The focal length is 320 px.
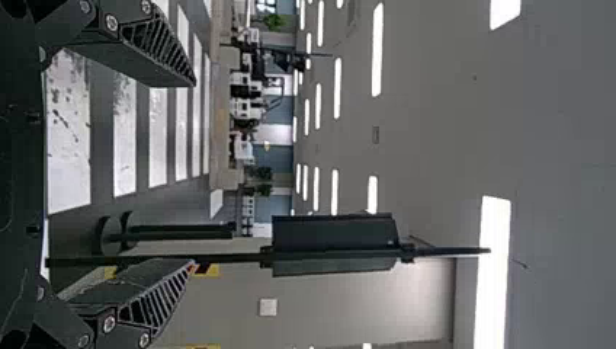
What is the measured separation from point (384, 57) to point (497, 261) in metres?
3.10

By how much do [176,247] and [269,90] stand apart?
10701 mm

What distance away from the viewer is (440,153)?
2.84 metres

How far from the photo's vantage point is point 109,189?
7.445ft

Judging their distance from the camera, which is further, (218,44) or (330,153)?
(330,153)

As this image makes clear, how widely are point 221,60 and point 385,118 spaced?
12.972 feet

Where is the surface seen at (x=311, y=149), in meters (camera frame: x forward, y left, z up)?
(9.693, -0.099, 0.744)

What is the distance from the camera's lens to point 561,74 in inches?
65.24

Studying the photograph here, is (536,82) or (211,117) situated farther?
(211,117)

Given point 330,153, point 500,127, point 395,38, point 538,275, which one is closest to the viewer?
point 538,275

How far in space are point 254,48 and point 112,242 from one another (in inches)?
285.26

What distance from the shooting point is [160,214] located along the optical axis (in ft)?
11.22

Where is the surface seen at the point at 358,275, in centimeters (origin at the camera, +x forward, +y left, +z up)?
(246.5, -39.0, -80.4)

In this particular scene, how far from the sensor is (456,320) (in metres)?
2.53

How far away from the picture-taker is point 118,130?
238.4cm

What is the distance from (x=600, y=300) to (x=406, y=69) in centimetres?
280.9

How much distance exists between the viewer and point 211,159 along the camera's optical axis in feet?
21.75

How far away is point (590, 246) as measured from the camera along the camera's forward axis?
1.49 metres

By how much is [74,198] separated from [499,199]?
8.777 ft

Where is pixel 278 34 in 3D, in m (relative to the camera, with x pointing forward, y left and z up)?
(12.490, 1.203, 5.546)

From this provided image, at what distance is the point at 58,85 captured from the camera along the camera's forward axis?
168.1 cm

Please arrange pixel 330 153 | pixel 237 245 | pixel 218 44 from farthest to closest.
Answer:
pixel 330 153 → pixel 218 44 → pixel 237 245

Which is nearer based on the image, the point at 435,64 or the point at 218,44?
the point at 435,64
